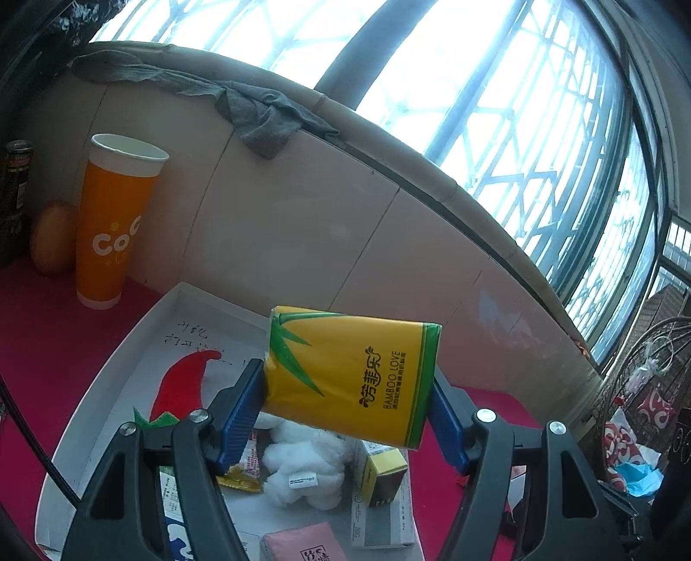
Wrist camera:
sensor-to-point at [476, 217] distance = 14.8 inches
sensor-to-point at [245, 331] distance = 11.7 inches
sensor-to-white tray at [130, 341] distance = 6.5 inches
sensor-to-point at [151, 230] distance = 9.6 inches
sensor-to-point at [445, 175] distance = 12.9 inches
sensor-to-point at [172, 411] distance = 5.5 inches
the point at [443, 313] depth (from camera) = 15.8 inches
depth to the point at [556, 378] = 29.3 inches
